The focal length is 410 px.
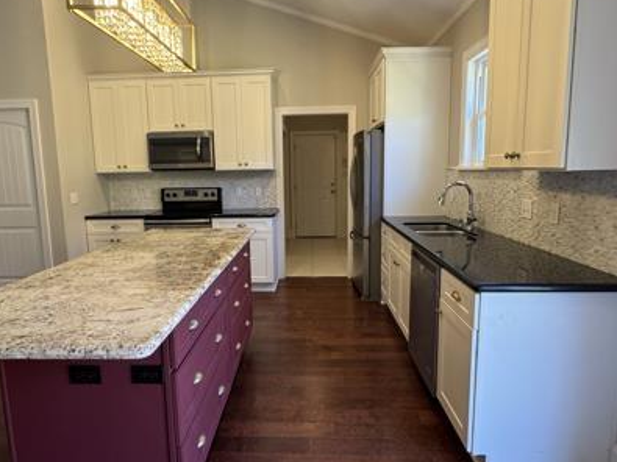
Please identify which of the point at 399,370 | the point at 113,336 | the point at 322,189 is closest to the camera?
the point at 113,336

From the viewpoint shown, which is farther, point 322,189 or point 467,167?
point 322,189

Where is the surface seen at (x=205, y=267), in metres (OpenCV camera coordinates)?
(-0.50, 0.17, 1.92)

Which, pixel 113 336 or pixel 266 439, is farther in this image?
pixel 266 439

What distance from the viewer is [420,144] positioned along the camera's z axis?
153 inches

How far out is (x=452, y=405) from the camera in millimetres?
2001

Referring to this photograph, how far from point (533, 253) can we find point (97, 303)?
7.11ft

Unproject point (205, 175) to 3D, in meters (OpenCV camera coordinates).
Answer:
(-1.26, -0.67, 4.85)

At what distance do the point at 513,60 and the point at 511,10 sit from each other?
24 cm

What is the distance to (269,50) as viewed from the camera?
477 cm

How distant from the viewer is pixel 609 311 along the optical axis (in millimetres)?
1718

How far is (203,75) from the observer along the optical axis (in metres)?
4.40

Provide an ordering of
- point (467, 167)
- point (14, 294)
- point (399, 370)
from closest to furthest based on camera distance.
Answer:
1. point (14, 294)
2. point (399, 370)
3. point (467, 167)

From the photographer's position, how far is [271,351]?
3036 mm

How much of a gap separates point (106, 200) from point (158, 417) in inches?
161

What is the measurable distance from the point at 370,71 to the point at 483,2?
5.29 ft

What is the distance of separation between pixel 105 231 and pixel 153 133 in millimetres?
1205

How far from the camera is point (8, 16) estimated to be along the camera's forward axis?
3642 millimetres

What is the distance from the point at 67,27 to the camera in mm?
4035

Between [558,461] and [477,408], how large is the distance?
1.43 feet

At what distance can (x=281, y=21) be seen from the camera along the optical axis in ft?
15.5

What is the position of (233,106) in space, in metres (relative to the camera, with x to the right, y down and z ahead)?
(-0.85, -1.38, 4.46)
